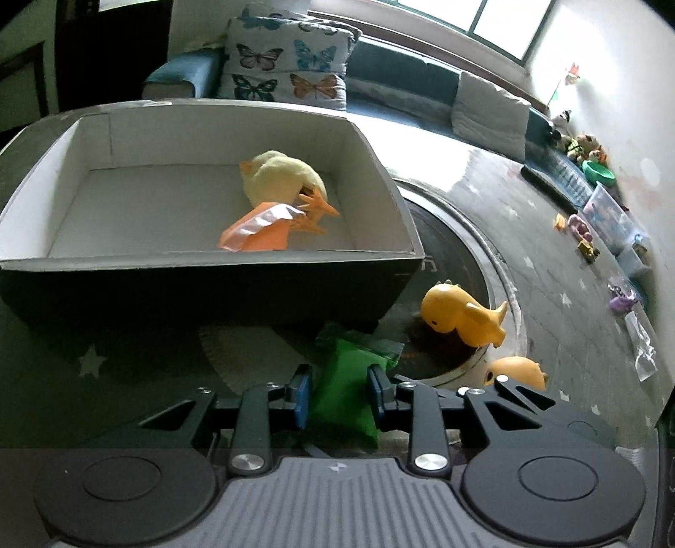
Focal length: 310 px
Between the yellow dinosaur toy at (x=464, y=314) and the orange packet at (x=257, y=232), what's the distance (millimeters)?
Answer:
about 155 mm
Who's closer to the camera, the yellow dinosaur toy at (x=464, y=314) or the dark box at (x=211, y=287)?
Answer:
the dark box
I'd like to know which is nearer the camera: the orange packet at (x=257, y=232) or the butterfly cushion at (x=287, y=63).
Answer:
the orange packet
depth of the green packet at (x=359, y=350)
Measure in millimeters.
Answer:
about 159 mm
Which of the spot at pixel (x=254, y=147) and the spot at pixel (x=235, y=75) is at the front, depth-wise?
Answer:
the spot at pixel (x=254, y=147)
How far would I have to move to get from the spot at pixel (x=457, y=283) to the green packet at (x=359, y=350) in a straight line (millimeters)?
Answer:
about 164 mm
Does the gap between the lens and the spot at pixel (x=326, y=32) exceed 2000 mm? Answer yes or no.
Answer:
no
